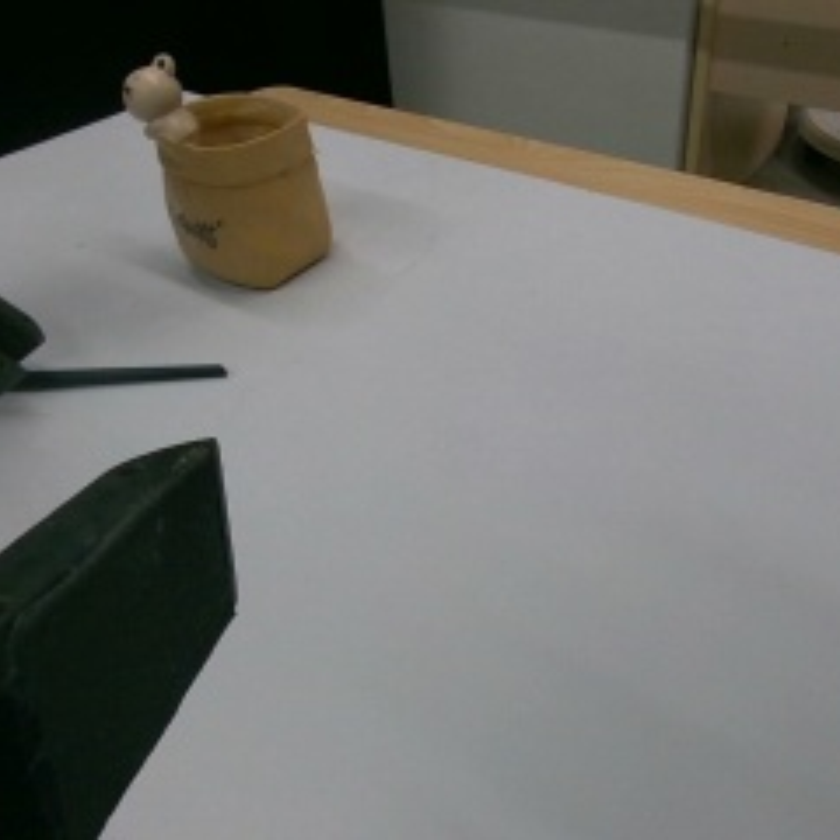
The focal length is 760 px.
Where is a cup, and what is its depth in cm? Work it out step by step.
Location: (243, 190)
Edge pixels: (222, 96), (265, 287)
Size in the image = sqrt((265 - 222)^2 + (287 - 96)^2) = 196 px
True size: about 10.1 cm
Distance from the camera = focal length * true size / size in the image = 760 * 10.1 / 196 = 39.2 cm
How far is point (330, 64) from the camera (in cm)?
130.9
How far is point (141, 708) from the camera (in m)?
0.07
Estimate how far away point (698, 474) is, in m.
0.28
